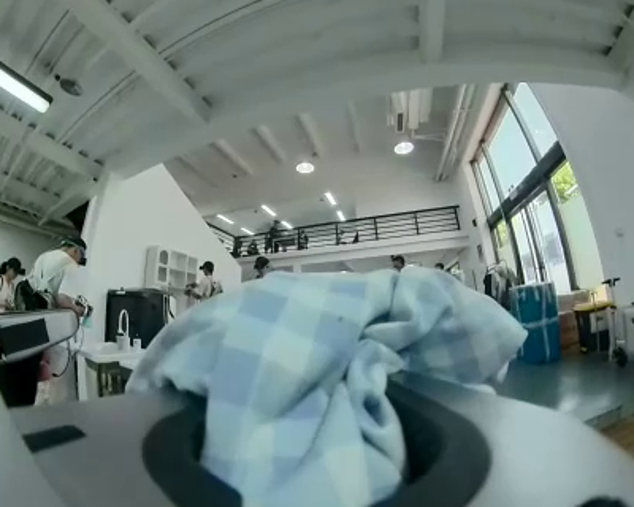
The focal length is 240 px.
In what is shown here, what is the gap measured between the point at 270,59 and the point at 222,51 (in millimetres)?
368

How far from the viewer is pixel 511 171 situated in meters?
3.955

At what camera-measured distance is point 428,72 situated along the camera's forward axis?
137.0 centimetres

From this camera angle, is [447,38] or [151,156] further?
[151,156]

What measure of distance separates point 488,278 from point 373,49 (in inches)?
206.21

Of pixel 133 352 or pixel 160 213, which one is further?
pixel 160 213

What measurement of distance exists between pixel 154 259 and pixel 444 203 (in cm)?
715.9

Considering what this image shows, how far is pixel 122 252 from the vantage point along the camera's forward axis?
3093 mm

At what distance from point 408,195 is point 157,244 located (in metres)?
6.368

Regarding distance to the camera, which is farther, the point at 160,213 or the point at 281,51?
the point at 160,213

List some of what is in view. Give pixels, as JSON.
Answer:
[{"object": "checked cloth", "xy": [311, 382]}]

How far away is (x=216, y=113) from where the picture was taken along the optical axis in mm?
1861

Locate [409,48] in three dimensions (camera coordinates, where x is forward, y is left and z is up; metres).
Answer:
(1.407, -0.705, 1.557)

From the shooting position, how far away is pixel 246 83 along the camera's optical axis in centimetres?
172.2

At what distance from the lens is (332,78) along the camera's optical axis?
1.551 metres

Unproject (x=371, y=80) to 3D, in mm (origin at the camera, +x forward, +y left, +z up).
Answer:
(1472, -394, 1250)

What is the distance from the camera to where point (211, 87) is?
5.640 feet

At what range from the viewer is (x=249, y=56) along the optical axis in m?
1.473
